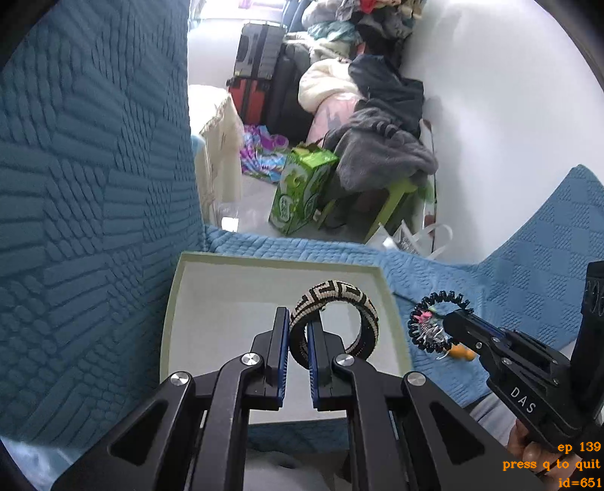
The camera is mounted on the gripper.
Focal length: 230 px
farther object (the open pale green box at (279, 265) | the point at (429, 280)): The point at (429, 280).
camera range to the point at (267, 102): 50.1 inches.
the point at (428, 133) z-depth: 33.1 inches.
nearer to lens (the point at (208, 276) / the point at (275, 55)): The point at (208, 276).
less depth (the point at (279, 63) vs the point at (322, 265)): The point at (322, 265).
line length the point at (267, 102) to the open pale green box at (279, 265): 56.3 inches.
